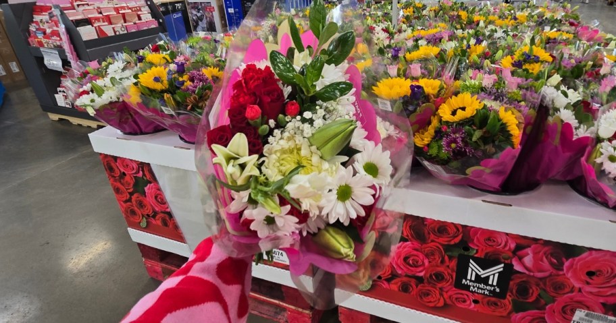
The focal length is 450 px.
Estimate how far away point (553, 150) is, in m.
0.740
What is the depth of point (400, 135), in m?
0.628
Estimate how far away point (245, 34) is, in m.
0.651
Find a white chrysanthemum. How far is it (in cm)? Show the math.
Position in the image: (347, 196)
Opposite edges: (329, 222), (362, 174)
Apparent size = √((362 - 329)² + (222 - 174)²) = 58 px
Real size ≈ 6.5 cm
Distance from the camera = focal length · real size / apparent size = 450 · 6.5 / 58 = 50.4 cm
